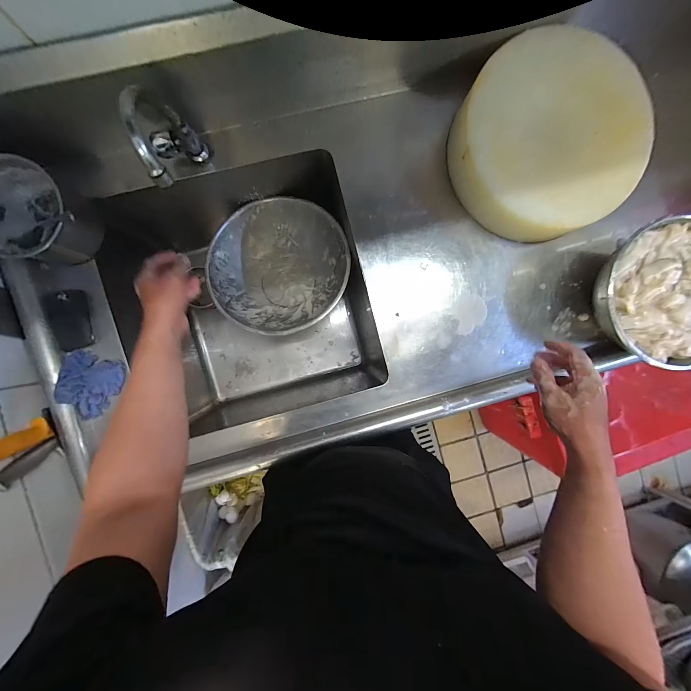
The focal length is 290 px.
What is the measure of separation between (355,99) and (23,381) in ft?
2.631

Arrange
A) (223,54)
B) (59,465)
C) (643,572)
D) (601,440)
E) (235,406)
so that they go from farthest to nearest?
(643,572) → (235,406) → (59,465) → (223,54) → (601,440)

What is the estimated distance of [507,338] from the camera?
0.625 metres

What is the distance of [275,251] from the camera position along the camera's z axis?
2.664 feet

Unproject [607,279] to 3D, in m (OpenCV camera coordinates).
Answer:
(0.475, -0.120, 0.531)

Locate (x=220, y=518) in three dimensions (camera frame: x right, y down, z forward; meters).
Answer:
(-0.412, 0.567, 0.960)

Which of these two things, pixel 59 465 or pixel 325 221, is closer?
pixel 59 465

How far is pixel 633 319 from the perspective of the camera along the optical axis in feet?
1.704

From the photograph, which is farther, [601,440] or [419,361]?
[419,361]

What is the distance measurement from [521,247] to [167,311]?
67.7 centimetres

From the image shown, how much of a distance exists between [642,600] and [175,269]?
726 millimetres

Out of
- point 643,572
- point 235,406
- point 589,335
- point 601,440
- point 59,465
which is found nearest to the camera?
point 601,440

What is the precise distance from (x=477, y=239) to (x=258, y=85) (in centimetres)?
50.8

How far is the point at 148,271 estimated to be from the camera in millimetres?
464

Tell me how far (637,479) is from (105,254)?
91.13 inches

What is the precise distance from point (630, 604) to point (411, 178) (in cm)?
70.7

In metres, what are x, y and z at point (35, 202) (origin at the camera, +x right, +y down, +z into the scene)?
(-0.502, -0.231, 0.473)

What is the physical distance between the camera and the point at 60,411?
0.538 m

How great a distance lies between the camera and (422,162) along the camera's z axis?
1.962ft

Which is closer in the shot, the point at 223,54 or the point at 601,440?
the point at 601,440

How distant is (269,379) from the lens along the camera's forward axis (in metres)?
0.945

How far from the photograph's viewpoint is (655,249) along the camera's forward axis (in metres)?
0.524

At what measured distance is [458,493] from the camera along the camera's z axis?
1.436 meters
